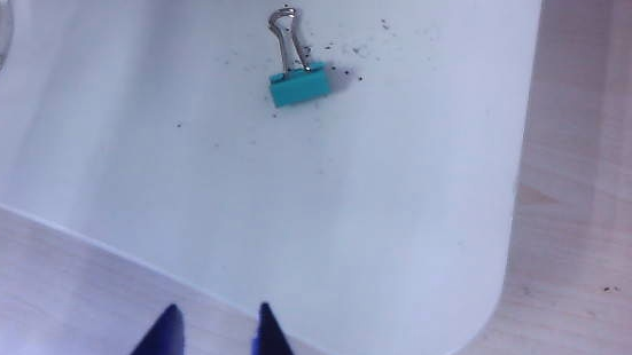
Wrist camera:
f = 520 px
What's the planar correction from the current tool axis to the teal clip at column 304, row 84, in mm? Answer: 20 millimetres to the right, then 28 millimetres down
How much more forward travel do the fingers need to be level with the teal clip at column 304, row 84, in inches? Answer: 5.4 inches
